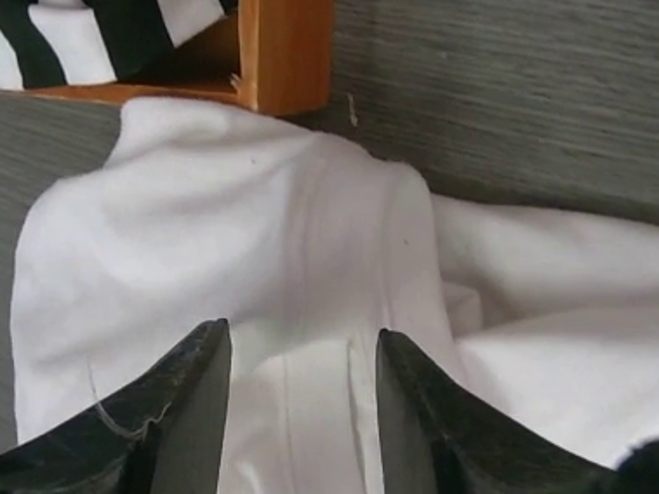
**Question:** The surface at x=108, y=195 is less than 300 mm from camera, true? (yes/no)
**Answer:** Yes.

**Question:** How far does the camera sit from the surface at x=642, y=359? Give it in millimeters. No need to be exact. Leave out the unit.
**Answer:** 181

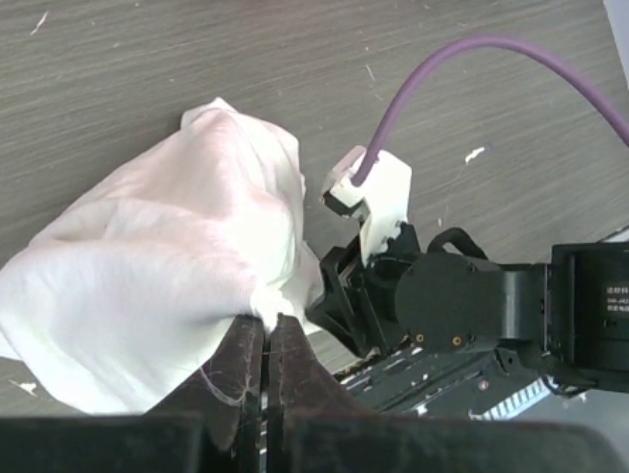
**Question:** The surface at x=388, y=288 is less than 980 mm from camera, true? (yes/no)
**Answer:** Yes.

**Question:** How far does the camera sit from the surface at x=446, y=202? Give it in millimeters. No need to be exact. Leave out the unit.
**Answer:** 604

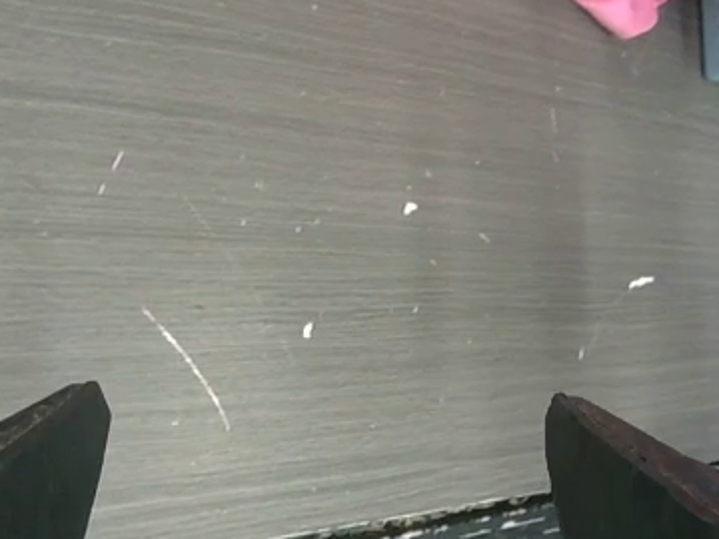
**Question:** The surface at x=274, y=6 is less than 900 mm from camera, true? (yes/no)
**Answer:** Yes.

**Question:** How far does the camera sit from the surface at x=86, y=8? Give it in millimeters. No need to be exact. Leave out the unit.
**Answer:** 385

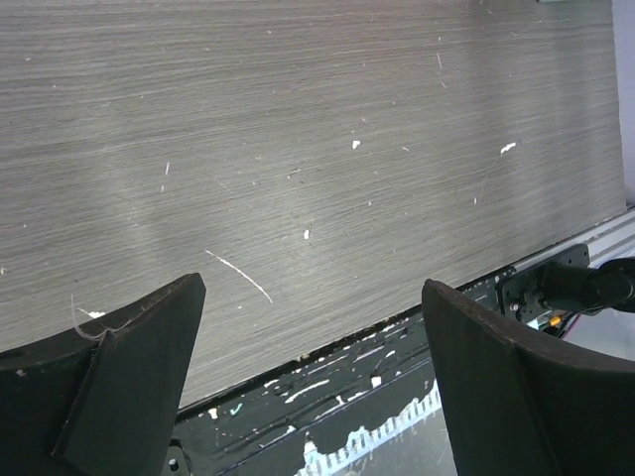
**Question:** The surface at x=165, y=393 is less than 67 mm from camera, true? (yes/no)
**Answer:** No.

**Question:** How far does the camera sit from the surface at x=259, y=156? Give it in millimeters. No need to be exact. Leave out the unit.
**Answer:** 351

